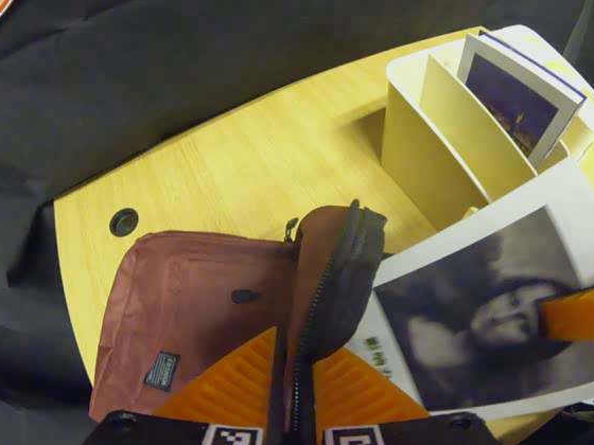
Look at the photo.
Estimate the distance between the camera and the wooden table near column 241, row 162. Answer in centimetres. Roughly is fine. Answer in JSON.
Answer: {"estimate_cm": 54}
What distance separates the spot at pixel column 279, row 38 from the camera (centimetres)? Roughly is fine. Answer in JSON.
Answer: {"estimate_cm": 45}
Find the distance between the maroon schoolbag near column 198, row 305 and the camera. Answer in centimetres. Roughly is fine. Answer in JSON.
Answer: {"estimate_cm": 36}
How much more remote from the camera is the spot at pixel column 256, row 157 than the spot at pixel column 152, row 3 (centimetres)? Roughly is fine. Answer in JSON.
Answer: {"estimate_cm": 26}
